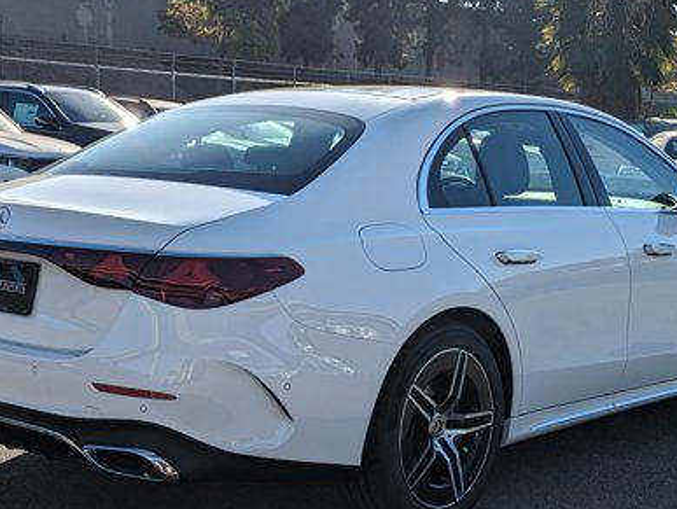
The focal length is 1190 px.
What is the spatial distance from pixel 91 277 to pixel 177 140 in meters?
1.13

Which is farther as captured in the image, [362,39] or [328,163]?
[362,39]

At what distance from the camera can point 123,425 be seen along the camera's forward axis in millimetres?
3617

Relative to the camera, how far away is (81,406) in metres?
3.66

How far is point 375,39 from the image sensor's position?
6373 cm

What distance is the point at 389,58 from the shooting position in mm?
64663

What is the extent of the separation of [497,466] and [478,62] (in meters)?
65.1

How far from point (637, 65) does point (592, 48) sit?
1.44 m

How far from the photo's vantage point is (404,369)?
4049 mm

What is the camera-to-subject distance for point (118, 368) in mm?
3609

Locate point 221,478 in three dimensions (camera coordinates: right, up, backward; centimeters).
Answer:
(-36, -69, -368)

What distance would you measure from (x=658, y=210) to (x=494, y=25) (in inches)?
2495

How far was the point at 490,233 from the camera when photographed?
4494mm

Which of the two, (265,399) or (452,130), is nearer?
(265,399)

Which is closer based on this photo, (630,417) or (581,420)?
(581,420)

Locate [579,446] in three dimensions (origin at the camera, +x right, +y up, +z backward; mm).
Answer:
(1139, -908, -5596)

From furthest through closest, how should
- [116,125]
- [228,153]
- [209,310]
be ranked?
[116,125] > [228,153] > [209,310]

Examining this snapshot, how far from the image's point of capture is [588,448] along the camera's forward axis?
557 centimetres

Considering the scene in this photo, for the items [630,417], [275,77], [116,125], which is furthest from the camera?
[275,77]

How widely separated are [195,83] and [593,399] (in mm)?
40112

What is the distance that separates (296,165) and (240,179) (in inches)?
8.0

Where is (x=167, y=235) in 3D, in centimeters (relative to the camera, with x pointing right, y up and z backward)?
(-53, 6, -369)

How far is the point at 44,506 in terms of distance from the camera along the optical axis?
4477 millimetres
